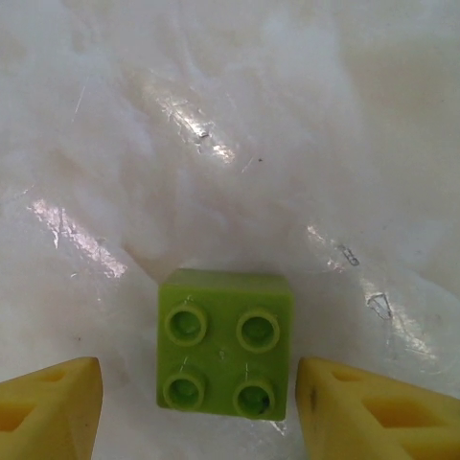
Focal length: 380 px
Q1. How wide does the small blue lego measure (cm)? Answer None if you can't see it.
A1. None

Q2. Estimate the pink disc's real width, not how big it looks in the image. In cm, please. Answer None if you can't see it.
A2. None

